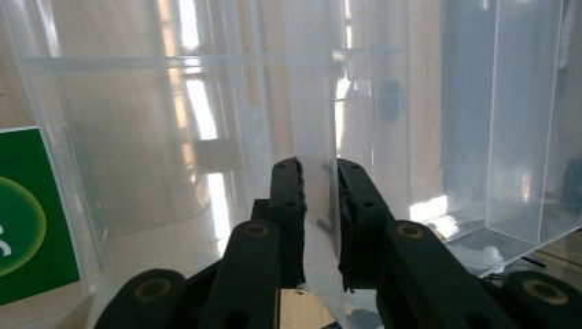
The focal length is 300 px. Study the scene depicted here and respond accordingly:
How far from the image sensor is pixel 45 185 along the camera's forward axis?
0.149 m

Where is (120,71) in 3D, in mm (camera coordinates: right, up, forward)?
(-126, 68, 219)

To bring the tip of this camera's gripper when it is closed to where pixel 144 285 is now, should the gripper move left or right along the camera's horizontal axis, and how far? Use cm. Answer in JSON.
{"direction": "left", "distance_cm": 3.6}

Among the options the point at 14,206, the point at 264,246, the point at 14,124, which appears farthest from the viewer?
the point at 14,124

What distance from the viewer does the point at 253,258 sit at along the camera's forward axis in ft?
0.201

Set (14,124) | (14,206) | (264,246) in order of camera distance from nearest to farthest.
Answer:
1. (264,246)
2. (14,206)
3. (14,124)

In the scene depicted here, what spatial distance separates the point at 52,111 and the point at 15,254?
0.334 feet

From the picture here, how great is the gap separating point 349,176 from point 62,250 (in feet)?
0.520

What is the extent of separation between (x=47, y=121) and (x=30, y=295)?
114 millimetres

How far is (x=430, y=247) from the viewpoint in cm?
6.4

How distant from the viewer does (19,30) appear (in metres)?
0.192

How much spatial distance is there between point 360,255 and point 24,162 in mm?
164

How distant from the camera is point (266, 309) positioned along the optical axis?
0.049 m

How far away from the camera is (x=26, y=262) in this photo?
15.0 centimetres

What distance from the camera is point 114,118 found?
0.723 ft

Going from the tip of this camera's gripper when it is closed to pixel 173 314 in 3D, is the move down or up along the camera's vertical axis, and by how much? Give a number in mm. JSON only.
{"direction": "down", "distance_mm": 19}

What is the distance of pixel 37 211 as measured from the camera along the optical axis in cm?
14.9

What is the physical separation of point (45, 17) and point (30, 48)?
0.077ft

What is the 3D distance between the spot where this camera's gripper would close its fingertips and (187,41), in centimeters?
18.2

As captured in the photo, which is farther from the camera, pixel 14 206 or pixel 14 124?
pixel 14 124

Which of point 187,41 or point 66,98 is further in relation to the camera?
point 187,41

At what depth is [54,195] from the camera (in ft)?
0.497

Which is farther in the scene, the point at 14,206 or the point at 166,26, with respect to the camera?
the point at 166,26

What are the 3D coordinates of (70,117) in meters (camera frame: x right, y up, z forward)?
(-0.155, 0.033, 0.209)

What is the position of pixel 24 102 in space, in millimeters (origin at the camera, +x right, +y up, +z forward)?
(-181, 42, 201)

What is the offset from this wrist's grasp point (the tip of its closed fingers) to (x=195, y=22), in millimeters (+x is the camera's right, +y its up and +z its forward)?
(-84, 118, 121)
